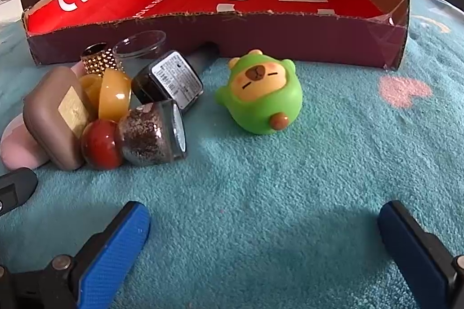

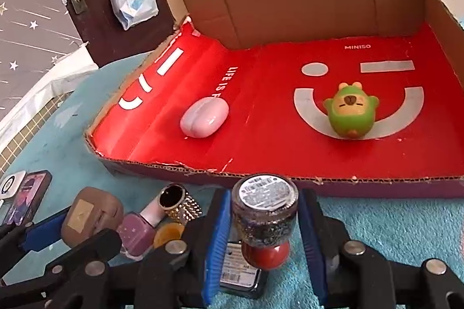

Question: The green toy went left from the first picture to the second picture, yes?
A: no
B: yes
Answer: A

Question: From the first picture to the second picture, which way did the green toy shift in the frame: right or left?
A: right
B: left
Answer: A

